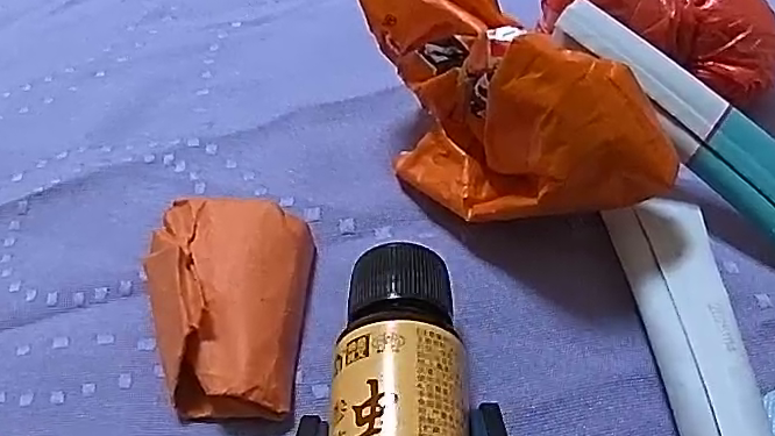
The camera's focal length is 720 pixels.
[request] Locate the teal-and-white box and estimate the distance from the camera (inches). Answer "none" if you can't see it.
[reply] (738, 143), 6 inches
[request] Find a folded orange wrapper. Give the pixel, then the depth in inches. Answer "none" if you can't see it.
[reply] (232, 312), 5 inches
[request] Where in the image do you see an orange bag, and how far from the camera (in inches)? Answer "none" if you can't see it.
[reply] (505, 108), 5 inches
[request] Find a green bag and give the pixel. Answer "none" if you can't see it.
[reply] none
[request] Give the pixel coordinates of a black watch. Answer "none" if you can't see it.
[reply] none
